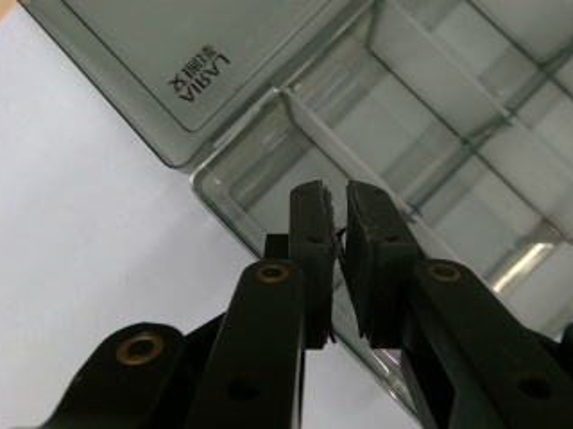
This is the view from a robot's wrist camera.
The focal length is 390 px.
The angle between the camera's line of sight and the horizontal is 84 deg.
